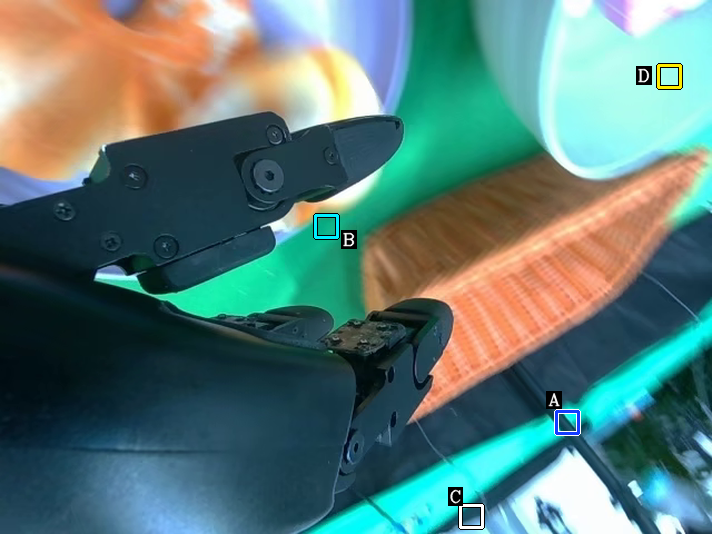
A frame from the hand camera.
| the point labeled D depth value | 245 millimetres |
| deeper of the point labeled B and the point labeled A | the point labeled A |
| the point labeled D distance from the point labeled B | 219 millimetres |
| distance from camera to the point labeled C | 1134 millimetres |
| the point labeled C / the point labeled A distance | 515 millimetres |
